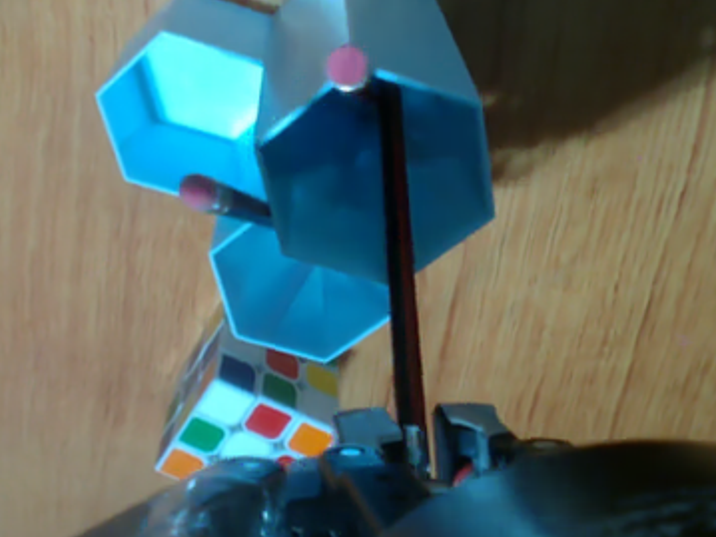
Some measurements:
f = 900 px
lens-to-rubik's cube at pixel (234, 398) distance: 33.9 centimeters
